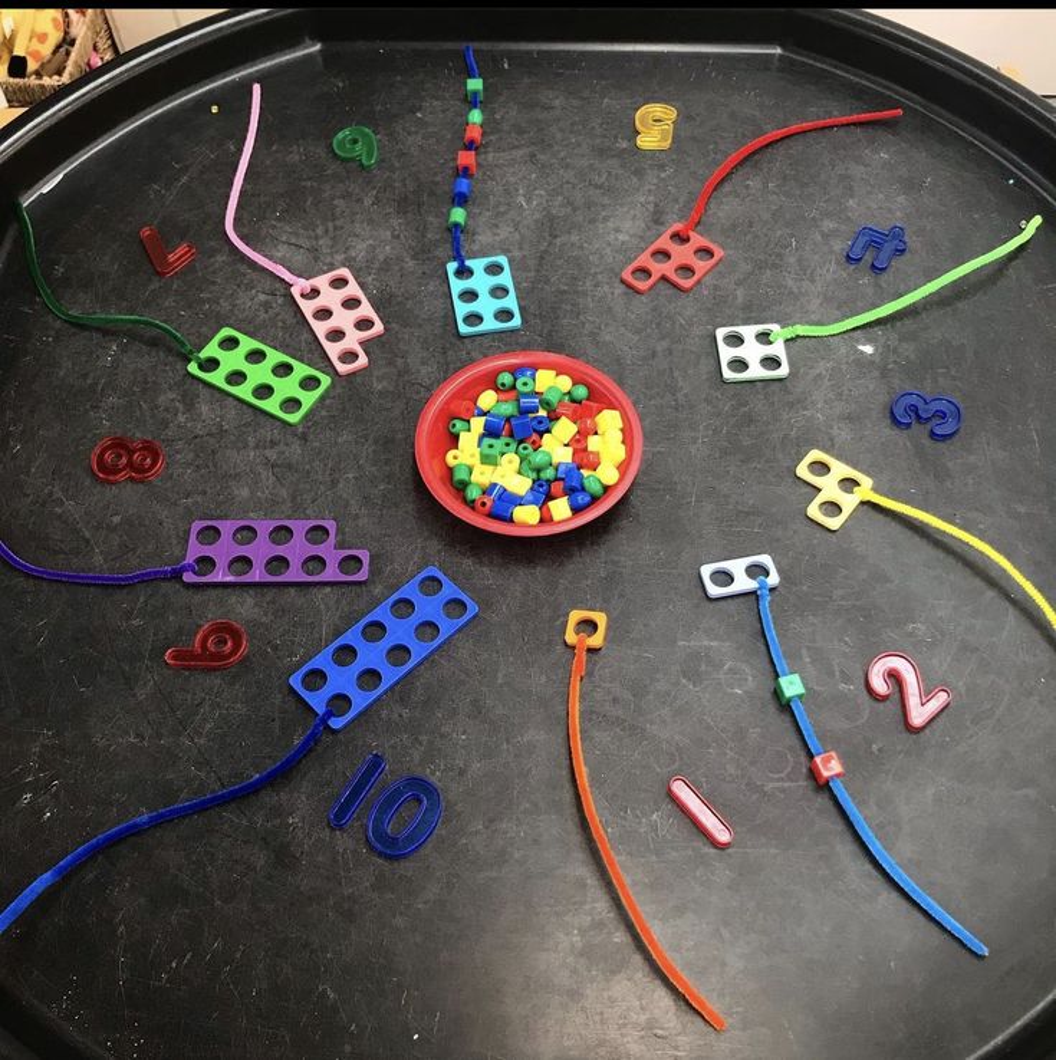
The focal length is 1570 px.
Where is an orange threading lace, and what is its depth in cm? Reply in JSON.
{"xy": [612, 858], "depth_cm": 76.0}
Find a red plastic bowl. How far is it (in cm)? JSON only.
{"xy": [483, 381], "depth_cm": 89.5}
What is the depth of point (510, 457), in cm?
86.1
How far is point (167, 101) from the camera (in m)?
1.027
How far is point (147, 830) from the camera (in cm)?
77.0
